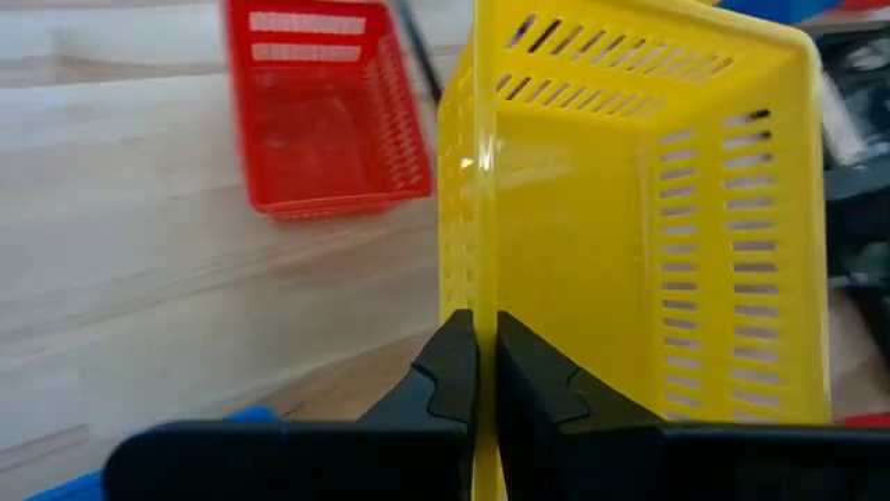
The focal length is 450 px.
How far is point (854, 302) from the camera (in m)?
0.491
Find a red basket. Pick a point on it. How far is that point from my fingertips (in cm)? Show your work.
Where the fingertips would meet: at (490, 333), depth ≈ 11.0 cm
Red basket: at (335, 157), depth ≈ 33.6 cm
Forward = object depth - fingertip depth = 33.6 - 11.0 = 22.6 cm
Right of the fingertips ≈ -9.4 cm
Down from the fingertips ≈ -9.1 cm
Straight-line distance = √(forward² + right² + down²) = √(22.6² + (-9.4)² + (-9.1)²) = 26.1 cm
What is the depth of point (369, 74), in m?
0.358
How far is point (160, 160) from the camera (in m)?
0.296
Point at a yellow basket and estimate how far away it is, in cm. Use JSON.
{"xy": [632, 150], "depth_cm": 19.2}
